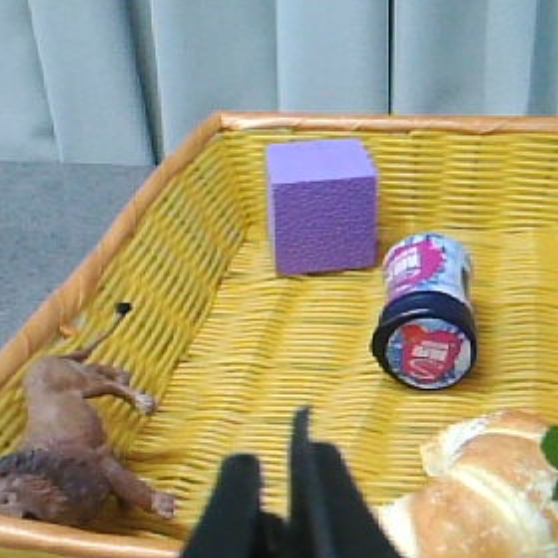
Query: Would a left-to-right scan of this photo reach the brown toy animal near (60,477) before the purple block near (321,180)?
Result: yes
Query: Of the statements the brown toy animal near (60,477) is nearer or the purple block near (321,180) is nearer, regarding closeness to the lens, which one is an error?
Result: the purple block is nearer
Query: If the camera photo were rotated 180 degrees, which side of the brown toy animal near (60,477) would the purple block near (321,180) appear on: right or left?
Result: left
